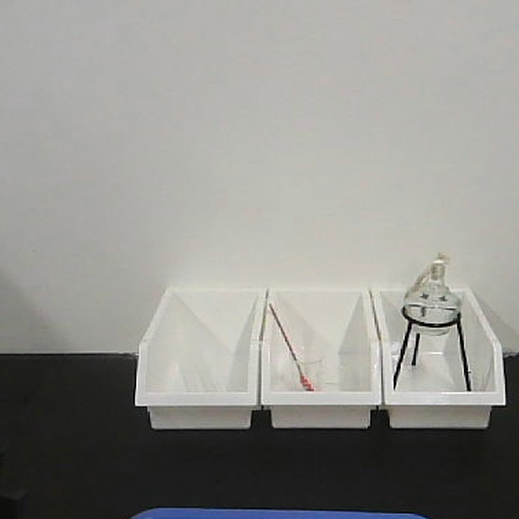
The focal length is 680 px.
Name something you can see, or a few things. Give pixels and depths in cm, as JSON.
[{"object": "glass alcohol lamp", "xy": [430, 303], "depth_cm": 93.7}, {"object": "small glass beaker in bin", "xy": [310, 369], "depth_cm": 101.5}]
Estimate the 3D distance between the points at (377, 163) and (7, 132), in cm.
52.4
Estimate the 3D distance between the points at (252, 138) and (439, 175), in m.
0.272
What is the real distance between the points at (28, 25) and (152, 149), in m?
0.219
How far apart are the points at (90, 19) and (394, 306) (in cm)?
58.0
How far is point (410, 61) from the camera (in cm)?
90.8
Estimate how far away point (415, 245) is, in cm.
101.5
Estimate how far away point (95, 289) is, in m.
1.042
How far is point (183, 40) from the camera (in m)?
0.901
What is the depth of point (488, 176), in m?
0.973
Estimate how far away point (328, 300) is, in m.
1.040
